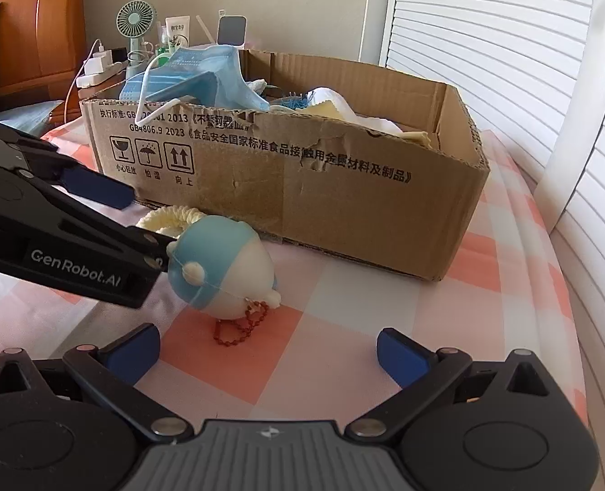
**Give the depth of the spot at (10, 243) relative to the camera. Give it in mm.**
Approx. 72 mm.

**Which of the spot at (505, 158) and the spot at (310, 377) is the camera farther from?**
The spot at (505, 158).

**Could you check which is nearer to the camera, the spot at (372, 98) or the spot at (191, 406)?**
The spot at (191, 406).

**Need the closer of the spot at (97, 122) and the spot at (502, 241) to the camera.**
The spot at (97, 122).

